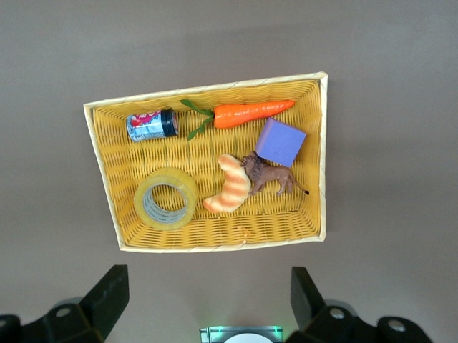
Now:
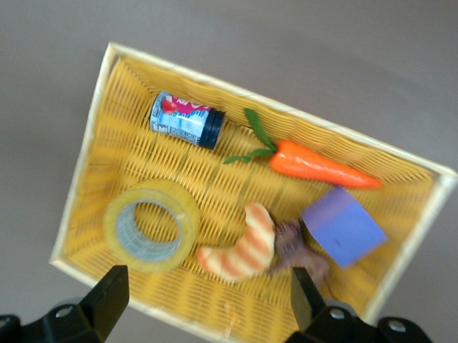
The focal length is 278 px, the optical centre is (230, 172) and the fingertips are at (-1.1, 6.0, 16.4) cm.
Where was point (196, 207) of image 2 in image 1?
[189, 176]
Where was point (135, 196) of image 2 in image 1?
[146, 186]
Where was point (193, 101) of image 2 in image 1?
[149, 112]
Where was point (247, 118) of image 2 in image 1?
[186, 105]
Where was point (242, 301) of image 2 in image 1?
[248, 220]
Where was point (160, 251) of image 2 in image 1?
[180, 213]
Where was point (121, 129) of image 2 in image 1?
[117, 151]
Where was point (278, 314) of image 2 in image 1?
[274, 217]
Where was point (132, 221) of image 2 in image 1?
[154, 204]
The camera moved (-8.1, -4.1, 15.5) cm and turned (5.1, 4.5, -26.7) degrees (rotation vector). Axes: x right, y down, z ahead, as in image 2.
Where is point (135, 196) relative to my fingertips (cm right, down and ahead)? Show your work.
Same point in image 1: (146, 186)
Lens distortion: small
Without the rotation = (146, 186) rotated by (-5.1, -4.5, 26.7) degrees = (119, 165)
Shift in y = 165 − 196 = -31 px
Pixels from centre = 165 − 172 = -7 px
Depth = (focal length × move down − pixels from centre × move ahead) / shift = (278 × (-4.1) − (-7) × 15.5) / (-31) = (-1139.8 − (-108.5)) / (-31) = -1031.3 / (-31) = 33.3 cm
Right of the camera = (x − centre x) × depth / focal length = (135 − 230) × 33.3 / 278 = -11.4 cm
Down from the camera = (y − centre y) × depth / focal length = (196 − 172) × 33.3 / 278 = 2.9 cm
Offset = (right, down, depth) − fingertips = (-11.4, 2.9, 33.3) − (-1.1, 6.0, 16.4) = (-10.3, -3.1, 16.9) cm
Between the fingers? no
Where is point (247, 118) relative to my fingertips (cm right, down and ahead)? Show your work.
Same point in image 1: (186, 105)
Lens distortion: small
Without the rotation = (186, 105) rotated by (-5.1, -4.5, 26.7) degrees = (194, 112)
Shift in x = 194 − 247 = -53 px
Pixels from centre = 194 − 230 = -36 px
Depth = (focal length × move right − pixels from centre × move ahead) / shift = (278 × (-8.1) − (-36) × 15.5) / (-53) = (-2251.8 − (-558)) / (-53) = -1693.8 / (-53) = 32.0 cm
Right of the camera = (x − centre x) × depth / focal length = (247 − 230) × 32.0 / 278 = 2.0 cm
Down from the camera = (y − centre y) × depth / focal length = (118 − 172) × 32.0 / 278 = -6.2 cm
Offset = (right, down, depth) − fingertips = (2.0, -6.2, 32.0) − (-1.1, 6.0, 16.4) = (3.1, -12.2, 15.6) cm
Between the fingers? no
